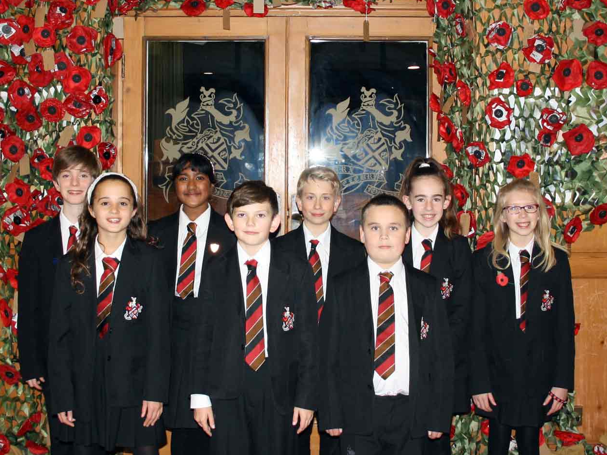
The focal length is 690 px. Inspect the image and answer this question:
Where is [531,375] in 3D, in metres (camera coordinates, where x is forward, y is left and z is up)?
(2.59, -0.86, -0.56)

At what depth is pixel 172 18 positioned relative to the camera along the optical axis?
11.3 ft

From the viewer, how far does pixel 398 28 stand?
348 centimetres

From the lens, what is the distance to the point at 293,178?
3475 mm

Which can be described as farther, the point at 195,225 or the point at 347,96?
the point at 347,96

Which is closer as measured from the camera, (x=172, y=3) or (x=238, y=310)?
(x=238, y=310)

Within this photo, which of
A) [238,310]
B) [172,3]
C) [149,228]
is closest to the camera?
[238,310]

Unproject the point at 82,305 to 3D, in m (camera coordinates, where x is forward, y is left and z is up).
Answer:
(2.38, 0.77, -0.27)

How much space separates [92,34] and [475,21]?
1.73 m

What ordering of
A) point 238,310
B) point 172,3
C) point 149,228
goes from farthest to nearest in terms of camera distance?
1. point 172,3
2. point 149,228
3. point 238,310

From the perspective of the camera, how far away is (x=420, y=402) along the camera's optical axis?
2317mm

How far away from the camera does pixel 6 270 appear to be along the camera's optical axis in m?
3.10

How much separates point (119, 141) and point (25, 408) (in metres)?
1.35

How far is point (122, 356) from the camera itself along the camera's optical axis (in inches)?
93.1

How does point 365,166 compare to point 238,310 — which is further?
point 365,166

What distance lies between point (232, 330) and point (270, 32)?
174 cm

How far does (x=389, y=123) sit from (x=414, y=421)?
65.9 inches

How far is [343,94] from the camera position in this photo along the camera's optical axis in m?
3.49

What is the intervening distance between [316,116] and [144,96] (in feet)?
2.85

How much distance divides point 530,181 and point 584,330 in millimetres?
933

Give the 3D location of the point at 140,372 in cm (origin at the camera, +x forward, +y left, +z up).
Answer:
(241, 57, -51)

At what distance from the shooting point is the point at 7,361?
10.2 ft

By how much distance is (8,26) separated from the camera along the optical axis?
305cm
